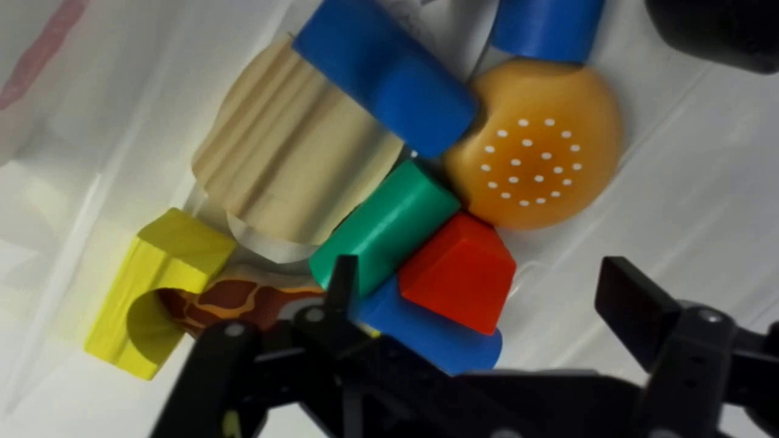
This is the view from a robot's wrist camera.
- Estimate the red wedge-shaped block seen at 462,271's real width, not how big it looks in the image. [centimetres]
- 3.7 cm
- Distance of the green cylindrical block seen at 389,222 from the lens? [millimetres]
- 167 mm
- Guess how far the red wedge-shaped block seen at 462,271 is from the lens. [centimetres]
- 16.4 cm
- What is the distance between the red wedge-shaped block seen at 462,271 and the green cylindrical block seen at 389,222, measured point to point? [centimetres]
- 3.2 cm
